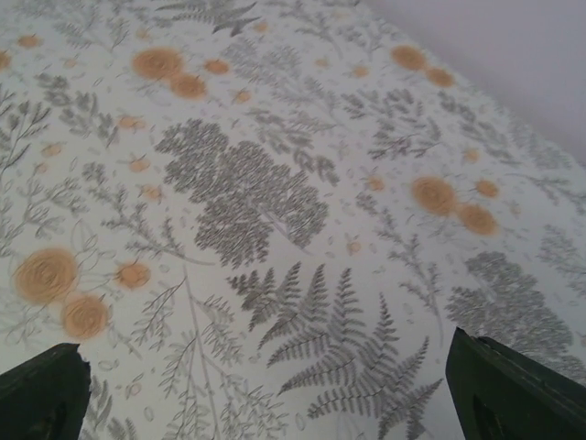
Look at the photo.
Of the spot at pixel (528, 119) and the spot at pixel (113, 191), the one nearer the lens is the spot at pixel (113, 191).
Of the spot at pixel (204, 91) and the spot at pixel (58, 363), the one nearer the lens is the spot at pixel (58, 363).
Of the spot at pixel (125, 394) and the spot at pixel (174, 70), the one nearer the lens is the spot at pixel (125, 394).
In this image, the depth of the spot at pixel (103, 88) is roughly 13.3 inches.
